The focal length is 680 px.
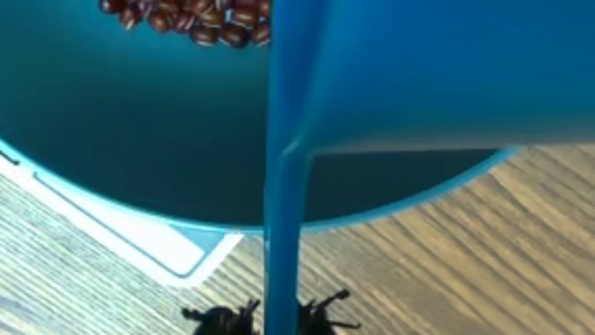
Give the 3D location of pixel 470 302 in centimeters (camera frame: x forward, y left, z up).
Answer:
(26.9, -6.7, -5.1)

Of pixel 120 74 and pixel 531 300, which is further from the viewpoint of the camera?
pixel 531 300

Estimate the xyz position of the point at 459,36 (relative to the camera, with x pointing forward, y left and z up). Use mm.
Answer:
(144, -35, 28)

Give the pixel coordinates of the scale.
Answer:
[124, 227]

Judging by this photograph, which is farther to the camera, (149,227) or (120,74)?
(149,227)

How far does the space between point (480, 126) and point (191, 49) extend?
0.088 metres

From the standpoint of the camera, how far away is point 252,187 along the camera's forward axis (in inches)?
6.13

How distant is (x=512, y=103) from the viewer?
0.144 meters

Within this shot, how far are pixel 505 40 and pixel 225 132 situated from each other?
72 millimetres

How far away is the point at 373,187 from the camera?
0.148m

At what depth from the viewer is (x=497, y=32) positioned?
145 mm

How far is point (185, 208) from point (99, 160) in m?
0.024

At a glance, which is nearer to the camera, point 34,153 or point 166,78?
point 34,153

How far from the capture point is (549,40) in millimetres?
145

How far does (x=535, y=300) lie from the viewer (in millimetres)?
267

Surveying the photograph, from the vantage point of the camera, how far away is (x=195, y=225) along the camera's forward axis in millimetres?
145

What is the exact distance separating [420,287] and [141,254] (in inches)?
4.19

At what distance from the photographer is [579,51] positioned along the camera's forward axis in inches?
5.75
